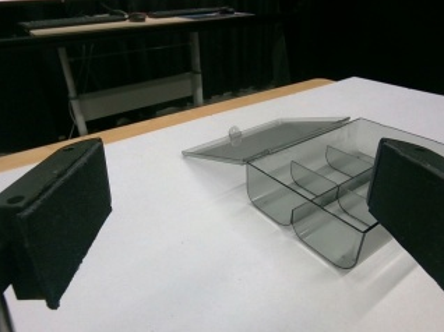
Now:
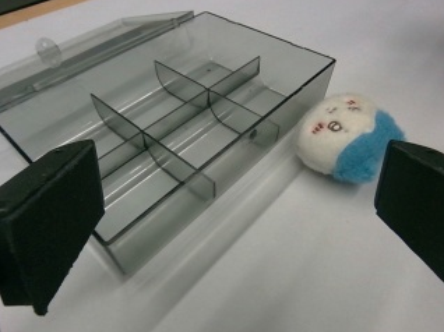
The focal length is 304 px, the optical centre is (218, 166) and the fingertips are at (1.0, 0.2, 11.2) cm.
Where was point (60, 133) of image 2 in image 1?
[269, 183]
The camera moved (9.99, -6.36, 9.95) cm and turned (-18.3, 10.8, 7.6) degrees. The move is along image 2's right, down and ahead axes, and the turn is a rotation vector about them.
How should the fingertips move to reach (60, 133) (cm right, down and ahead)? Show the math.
Same point in image 1: (269, 183)
Lens distortion: small
With the camera's turn undone = (269, 183) rotated by (18.3, -10.8, -7.6) degrees = (207, 81)
Shift in x = 207 - 60 = 147 px
Pixels from centre = 207 - 218 = -11 px
Depth = (focal length * move right - pixels from centre * move ahead) / shift = (304 * 9.99 - (-11) * 9.95) / 147 = (3036.96 - (-109.45)) / 147 = 3146.41 / 147 = 21.4 cm
Right of the camera = (x - centre x) * depth / focal length = (60 - 218) * 21.4 / 304 = -11.1 cm
Down from the camera = (y - centre y) * depth / focal length = (133 - 166) * 21.4 / 304 = -2.3 cm
Offset = (right, down, depth) - fingertips = (-11.1, -2.3, 21.4) - (1.0, 0.2, 11.2) = (-12.1, -2.5, 10.2) cm
If I closed now, would that point be between the fingertips? no
